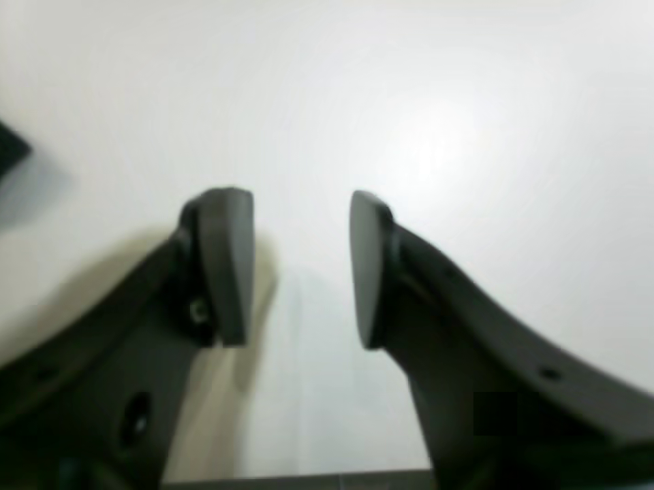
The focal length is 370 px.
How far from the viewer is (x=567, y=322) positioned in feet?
0.59

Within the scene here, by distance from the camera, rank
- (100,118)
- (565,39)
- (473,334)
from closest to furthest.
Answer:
(473,334)
(100,118)
(565,39)

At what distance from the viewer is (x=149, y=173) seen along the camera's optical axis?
13.1 centimetres

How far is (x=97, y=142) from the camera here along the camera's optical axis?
0.13 m

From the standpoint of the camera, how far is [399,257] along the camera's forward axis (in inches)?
3.25

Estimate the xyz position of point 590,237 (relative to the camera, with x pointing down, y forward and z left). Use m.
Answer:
(-0.003, 0.185, -0.124)

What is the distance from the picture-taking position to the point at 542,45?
0.18 m

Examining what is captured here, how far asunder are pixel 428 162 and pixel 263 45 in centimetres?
8.1

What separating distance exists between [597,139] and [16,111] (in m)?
0.24

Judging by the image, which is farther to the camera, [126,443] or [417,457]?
[417,457]

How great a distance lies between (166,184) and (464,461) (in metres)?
0.12

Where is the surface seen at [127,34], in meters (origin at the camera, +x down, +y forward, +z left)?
(-0.076, 0.128, 0.071)

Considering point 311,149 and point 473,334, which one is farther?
point 311,149

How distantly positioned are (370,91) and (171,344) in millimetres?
124

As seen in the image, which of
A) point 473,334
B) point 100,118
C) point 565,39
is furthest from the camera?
point 565,39

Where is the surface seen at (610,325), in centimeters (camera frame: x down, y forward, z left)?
(3.9, 18.8, -13.5)

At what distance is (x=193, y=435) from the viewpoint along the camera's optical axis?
0.14m

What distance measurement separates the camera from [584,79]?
183 millimetres

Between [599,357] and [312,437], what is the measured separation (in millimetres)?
143

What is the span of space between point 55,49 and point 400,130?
13.1 centimetres

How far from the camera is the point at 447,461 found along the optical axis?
2.86 inches

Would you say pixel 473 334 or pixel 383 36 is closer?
pixel 473 334

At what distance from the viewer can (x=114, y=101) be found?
0.417 feet
